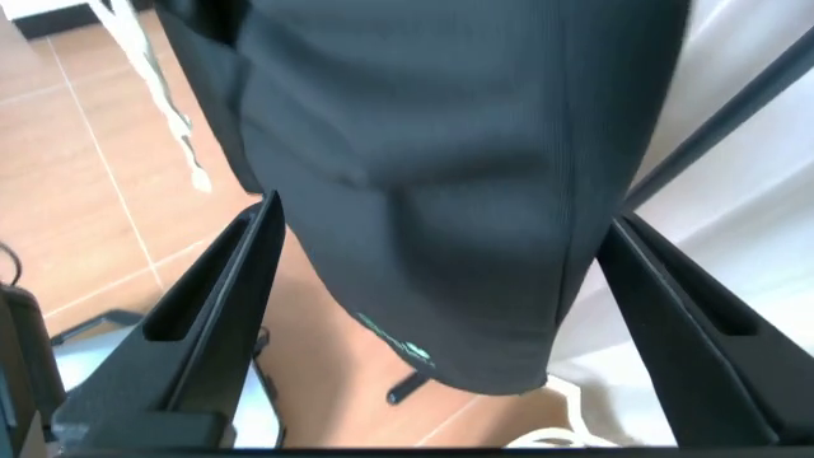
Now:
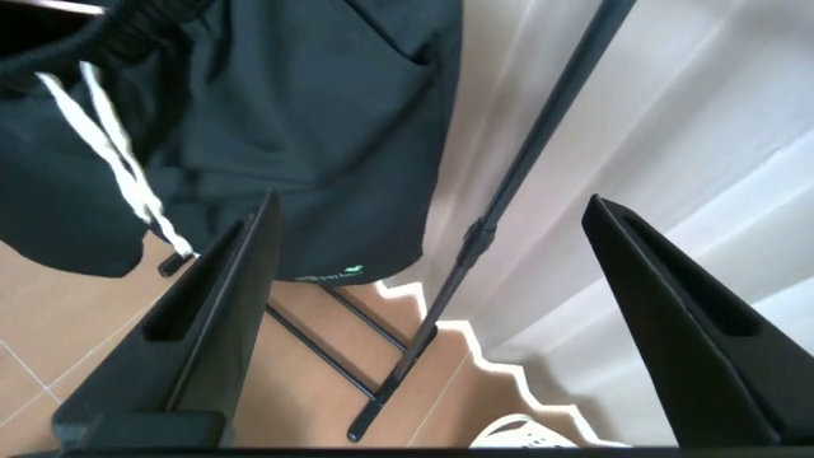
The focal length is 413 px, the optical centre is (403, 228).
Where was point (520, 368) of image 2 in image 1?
[578, 390]
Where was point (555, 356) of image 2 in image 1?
[618, 392]
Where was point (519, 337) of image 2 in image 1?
[588, 360]
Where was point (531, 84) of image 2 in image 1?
[695, 87]
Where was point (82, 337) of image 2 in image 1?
[187, 233]
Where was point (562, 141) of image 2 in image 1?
[712, 159]
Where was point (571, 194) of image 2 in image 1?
[700, 221]
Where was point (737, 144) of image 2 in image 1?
out of view
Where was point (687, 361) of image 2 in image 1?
on the gripper
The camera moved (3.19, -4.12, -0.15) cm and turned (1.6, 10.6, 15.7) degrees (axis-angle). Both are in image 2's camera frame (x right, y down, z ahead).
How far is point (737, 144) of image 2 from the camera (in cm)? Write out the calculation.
In image 1: out of view, so can't triangulate
Depth by eye ≈ 45.9 cm
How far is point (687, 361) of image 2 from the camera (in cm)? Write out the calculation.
In image 1: it moves with the camera, so can't triangulate
Depth by eye ≈ 9.2 cm
